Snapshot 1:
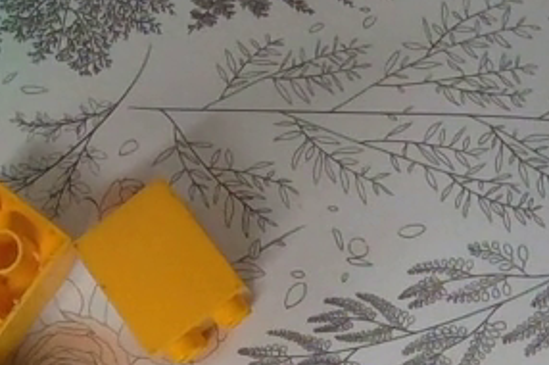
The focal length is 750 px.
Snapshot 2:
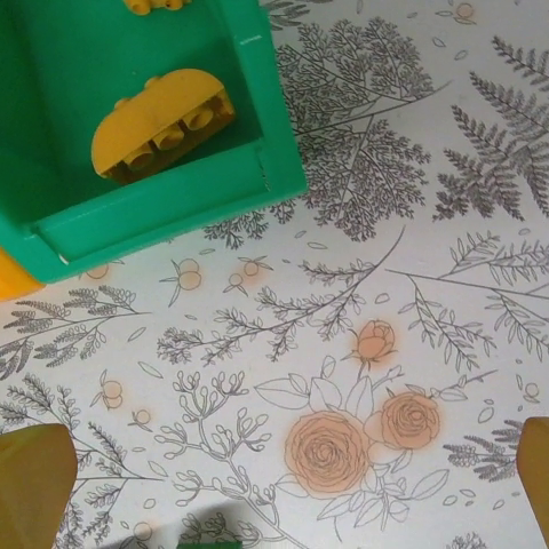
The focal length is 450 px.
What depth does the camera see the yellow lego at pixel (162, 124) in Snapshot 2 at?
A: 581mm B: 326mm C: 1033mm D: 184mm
D
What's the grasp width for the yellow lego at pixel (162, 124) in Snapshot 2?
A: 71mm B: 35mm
B
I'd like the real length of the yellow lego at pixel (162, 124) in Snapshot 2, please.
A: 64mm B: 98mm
A
